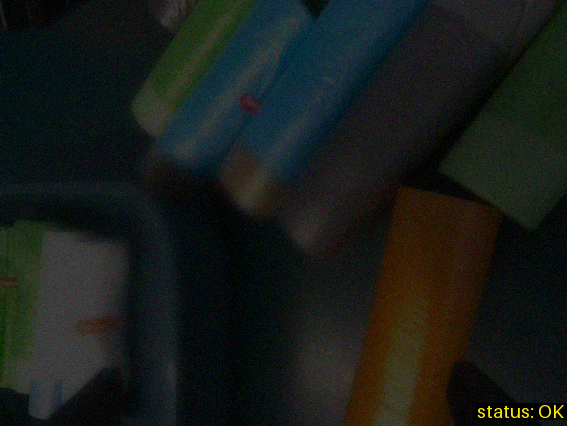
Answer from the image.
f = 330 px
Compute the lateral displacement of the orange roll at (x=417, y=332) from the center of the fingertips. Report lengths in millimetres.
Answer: right: 59
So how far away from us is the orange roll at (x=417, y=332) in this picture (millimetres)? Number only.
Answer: 143
